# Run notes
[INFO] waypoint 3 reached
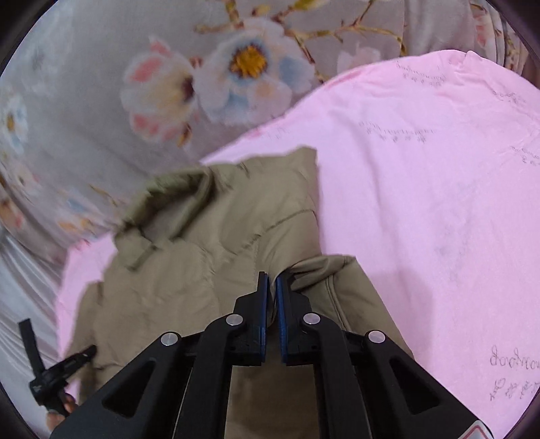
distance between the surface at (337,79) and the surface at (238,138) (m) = 0.237
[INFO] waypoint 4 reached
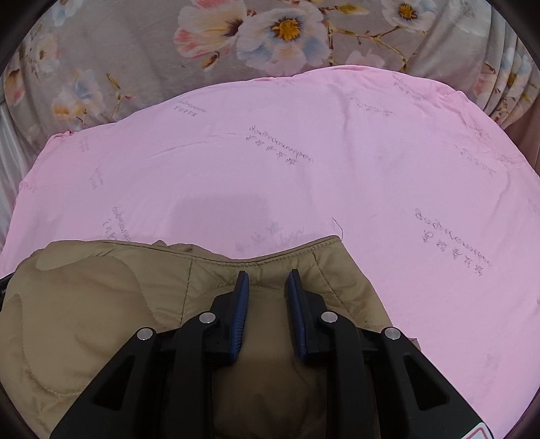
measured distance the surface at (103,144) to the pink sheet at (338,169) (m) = 0.527
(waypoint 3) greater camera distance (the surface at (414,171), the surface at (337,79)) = surface at (337,79)
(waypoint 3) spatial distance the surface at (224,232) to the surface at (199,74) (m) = 0.284
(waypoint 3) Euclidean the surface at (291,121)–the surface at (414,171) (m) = 0.245
